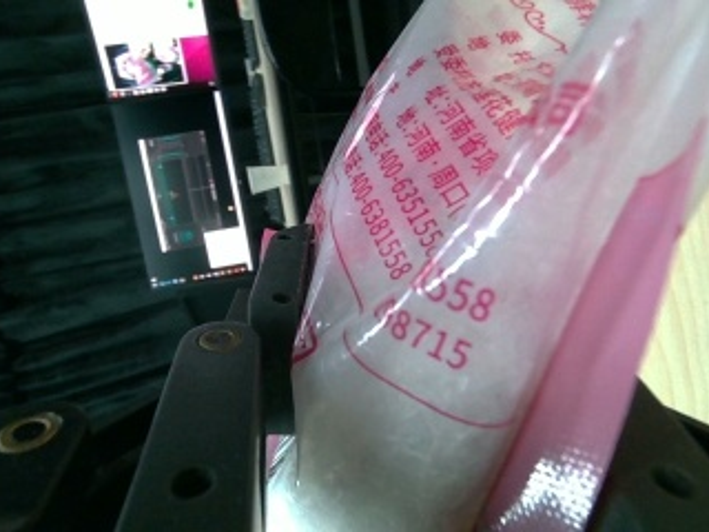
### From the bag at (x=444, y=275), how far is the lit monitor at (x=169, y=142)?
A. 673 centimeters
B. 1272 centimeters
C. 188 centimeters
D. 356 centimeters
C.

### Is the bag at (x=444, y=275) at a shallower depth than the lit monitor at (x=169, y=142)?
A. Yes
B. No
A.

### closer one? point (x=566, y=224) / point (x=162, y=58)
A. point (x=566, y=224)
B. point (x=162, y=58)
A.

